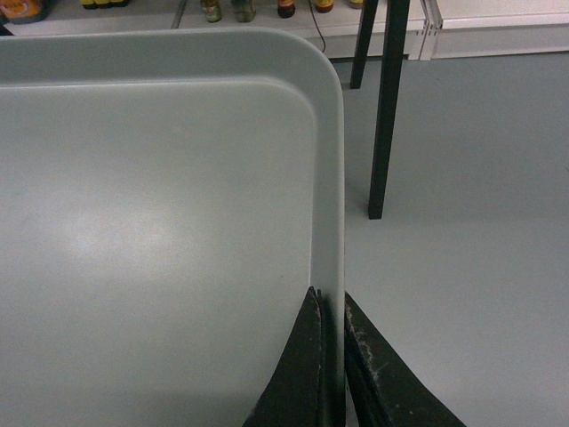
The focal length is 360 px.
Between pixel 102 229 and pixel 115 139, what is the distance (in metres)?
0.036

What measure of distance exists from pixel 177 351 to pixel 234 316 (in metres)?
0.018

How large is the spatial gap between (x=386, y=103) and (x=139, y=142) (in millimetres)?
778

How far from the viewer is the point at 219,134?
0.127 meters

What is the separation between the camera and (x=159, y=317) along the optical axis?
0.104 meters

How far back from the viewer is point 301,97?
0.131 meters

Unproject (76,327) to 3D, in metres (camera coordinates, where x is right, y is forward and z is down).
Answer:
(-0.063, 0.104, 0.032)

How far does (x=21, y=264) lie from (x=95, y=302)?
0.030 metres

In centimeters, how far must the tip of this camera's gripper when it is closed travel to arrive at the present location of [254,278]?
2.1

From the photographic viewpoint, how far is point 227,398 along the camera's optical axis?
3.71 inches

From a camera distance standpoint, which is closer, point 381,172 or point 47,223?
point 47,223

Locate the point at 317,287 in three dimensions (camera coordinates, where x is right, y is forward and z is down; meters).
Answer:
(0.007, 0.090, 0.017)

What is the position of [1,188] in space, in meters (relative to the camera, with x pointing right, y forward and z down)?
(-0.099, 0.121, -0.011)

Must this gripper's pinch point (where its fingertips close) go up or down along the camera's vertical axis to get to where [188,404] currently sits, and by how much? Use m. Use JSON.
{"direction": "down", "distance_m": 0.026}

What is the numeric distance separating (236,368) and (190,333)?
0.017m

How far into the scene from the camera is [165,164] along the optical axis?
12.4cm

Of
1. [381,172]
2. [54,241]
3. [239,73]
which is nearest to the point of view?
[54,241]

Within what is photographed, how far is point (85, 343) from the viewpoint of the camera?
10.2cm

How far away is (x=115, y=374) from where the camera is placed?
0.323 feet

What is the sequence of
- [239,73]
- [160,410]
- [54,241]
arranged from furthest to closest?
1. [239,73]
2. [54,241]
3. [160,410]

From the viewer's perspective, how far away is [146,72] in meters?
0.138

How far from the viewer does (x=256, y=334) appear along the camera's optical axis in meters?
0.100

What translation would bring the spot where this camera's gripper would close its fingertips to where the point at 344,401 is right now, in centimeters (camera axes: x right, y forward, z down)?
(0.3, -2.0, 1.9)

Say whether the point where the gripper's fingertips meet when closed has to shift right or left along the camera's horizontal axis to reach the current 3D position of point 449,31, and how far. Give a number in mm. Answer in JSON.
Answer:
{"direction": "right", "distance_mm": 555}

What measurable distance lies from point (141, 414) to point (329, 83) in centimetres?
11.5

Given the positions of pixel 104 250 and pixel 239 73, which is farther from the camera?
pixel 239 73

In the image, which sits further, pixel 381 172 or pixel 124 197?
pixel 381 172
